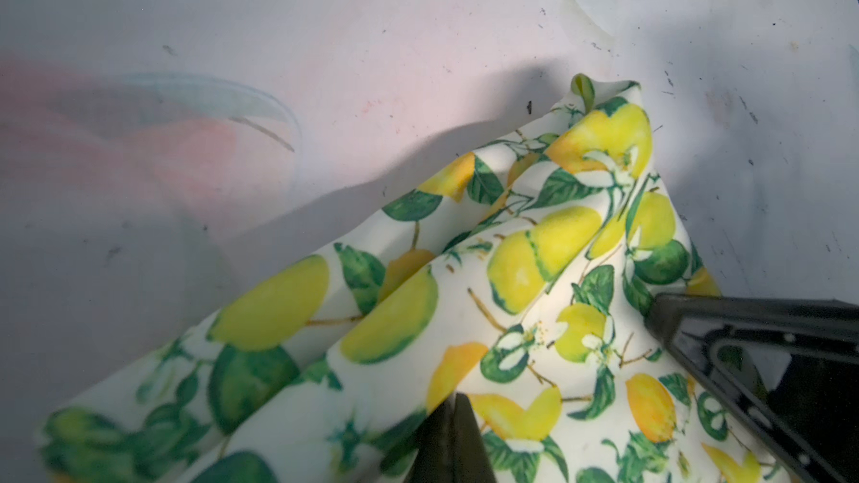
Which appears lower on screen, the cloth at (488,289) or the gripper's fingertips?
The gripper's fingertips.
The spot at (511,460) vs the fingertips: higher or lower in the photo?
Lower.
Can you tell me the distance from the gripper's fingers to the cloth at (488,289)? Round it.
Approx. 0.04 m.
